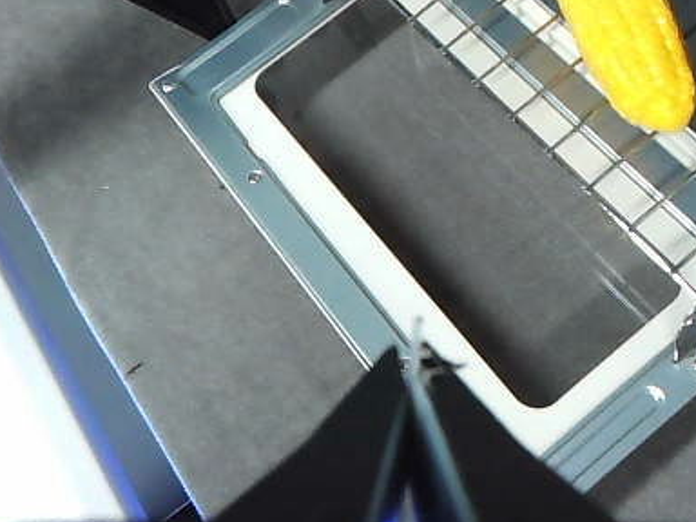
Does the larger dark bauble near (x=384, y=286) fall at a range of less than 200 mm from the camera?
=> Not visible
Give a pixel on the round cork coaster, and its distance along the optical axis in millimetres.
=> Not found
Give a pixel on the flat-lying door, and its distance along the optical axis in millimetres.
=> (x=417, y=165), 427 mm
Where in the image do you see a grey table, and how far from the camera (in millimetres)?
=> (x=274, y=303), 422 mm
